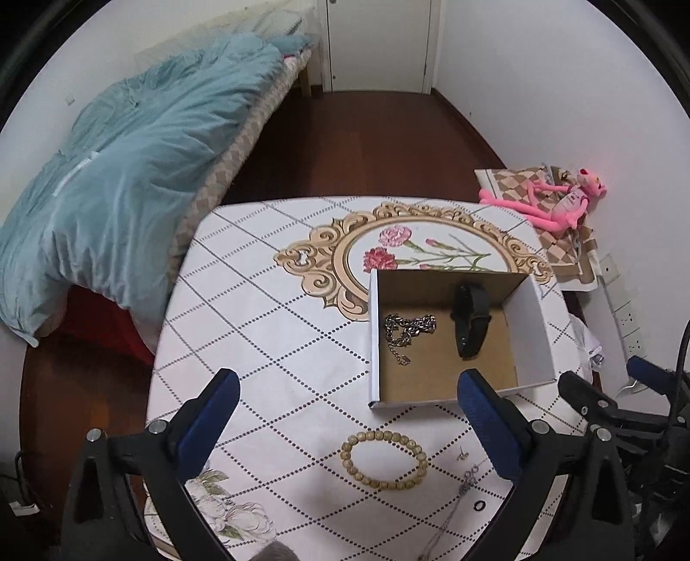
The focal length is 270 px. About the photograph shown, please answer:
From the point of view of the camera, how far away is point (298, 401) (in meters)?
0.25

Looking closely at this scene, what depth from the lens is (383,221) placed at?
0.37 metres

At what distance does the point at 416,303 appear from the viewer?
0.29m

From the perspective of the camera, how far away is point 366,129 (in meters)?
1.37

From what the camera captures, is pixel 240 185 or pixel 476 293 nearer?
pixel 476 293

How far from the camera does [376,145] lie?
126.5cm

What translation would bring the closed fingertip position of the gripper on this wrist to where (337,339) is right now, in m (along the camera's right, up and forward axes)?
(-0.010, -0.015, 0.154)

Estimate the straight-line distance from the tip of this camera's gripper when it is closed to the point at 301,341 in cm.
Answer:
16.2

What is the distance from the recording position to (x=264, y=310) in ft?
0.99

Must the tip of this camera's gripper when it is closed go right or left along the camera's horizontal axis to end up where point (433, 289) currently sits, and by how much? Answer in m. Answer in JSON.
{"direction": "right", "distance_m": 0.090}

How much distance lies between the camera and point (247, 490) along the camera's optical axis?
20.1cm

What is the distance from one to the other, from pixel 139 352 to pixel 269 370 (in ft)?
1.16

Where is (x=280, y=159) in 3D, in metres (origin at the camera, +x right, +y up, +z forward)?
(-0.340, 0.686, 1.212)

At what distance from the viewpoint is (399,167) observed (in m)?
1.17

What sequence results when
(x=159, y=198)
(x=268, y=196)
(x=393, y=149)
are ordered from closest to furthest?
(x=159, y=198), (x=268, y=196), (x=393, y=149)

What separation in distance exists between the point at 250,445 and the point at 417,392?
0.18 metres

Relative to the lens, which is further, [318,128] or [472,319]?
[318,128]

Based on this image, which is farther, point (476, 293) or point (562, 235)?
point (562, 235)

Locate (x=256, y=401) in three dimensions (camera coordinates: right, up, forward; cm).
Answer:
(-9.5, -11.3, 25.0)

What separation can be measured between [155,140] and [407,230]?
0.43 meters

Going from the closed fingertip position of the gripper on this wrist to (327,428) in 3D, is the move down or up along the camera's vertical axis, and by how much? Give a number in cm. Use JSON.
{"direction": "down", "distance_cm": 9.9}

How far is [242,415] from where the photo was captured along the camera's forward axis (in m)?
0.24

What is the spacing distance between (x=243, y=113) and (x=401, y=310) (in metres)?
0.64

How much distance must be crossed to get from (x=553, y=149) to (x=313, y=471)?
4.009ft

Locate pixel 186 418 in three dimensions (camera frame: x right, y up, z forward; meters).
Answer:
(-0.053, -0.042, 0.069)

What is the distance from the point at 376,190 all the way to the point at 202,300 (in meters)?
0.94

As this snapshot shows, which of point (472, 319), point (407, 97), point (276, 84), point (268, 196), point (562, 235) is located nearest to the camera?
point (472, 319)
